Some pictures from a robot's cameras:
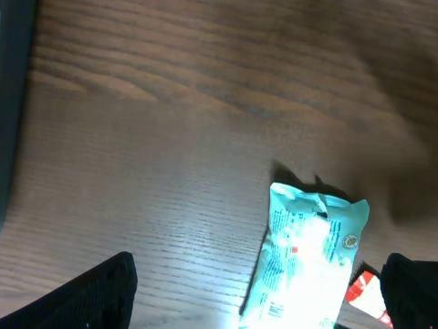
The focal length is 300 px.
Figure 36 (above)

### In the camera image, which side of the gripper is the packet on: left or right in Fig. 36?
Right

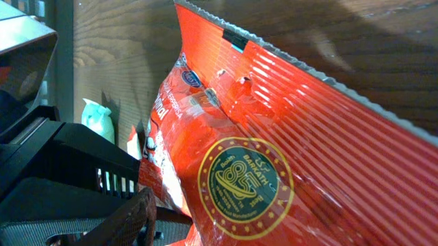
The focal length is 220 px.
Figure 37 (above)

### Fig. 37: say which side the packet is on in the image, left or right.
Right

